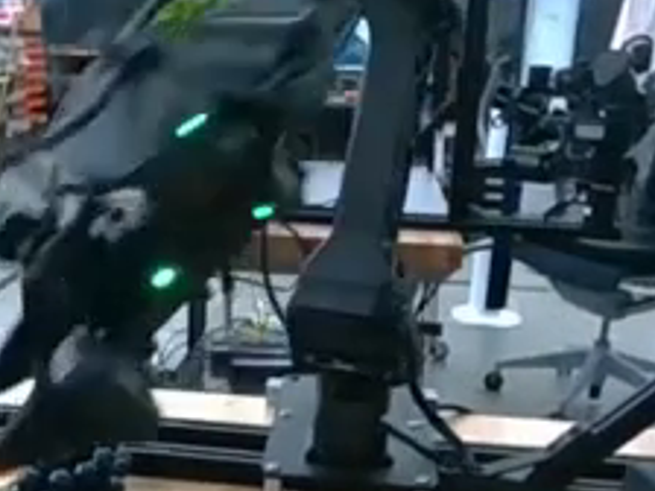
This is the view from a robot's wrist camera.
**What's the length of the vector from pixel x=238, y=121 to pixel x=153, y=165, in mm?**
About 42 mm.

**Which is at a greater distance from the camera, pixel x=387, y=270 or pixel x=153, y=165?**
Pixel x=387, y=270.

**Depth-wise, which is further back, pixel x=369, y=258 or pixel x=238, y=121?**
Pixel x=369, y=258.

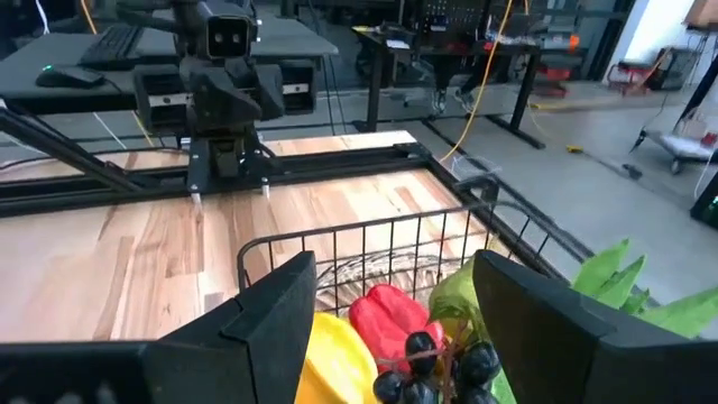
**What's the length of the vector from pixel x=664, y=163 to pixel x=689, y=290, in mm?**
About 1594 mm.

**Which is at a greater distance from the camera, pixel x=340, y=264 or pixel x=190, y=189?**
Pixel x=190, y=189.

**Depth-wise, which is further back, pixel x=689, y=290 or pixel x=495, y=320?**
Pixel x=689, y=290.

